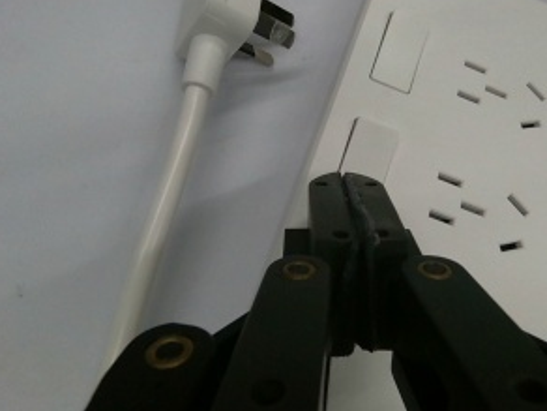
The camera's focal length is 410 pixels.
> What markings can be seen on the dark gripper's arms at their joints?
Brass-coloured rings are visible at the joints.
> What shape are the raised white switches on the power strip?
They are rectangular.
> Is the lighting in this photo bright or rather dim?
The lighting is rather dim, with a greyish cast.
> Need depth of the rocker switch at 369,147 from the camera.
12.0 centimeters
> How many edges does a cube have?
Twelve edges
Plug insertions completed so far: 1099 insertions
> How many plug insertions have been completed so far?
So far, 1099 plug insertions have been completed.
